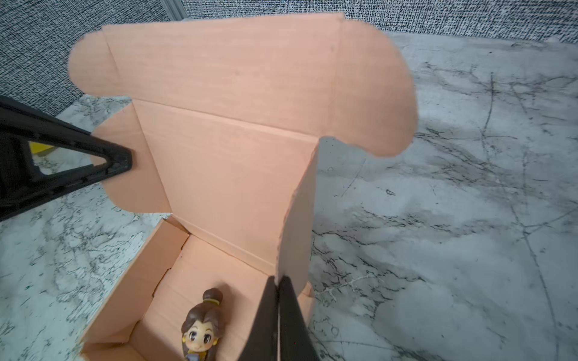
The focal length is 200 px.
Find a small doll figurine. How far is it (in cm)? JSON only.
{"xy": [203, 325], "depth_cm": 14.1}
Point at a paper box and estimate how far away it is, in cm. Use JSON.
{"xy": [239, 89], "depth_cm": 9.5}
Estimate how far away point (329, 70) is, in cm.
7.3
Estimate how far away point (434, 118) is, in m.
0.239
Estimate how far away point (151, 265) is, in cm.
19.1
